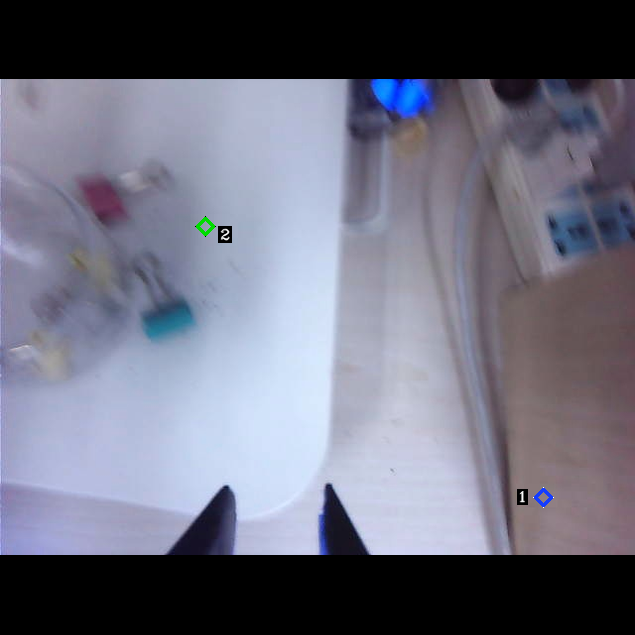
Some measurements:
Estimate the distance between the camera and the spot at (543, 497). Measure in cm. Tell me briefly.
Roughly 29.0 centimeters.
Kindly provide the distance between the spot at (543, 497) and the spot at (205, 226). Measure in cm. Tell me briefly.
Straight line: 27.2 centimeters.
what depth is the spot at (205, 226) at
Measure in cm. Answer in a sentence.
The spot at (205, 226) sits about 27.1 centimeters away.
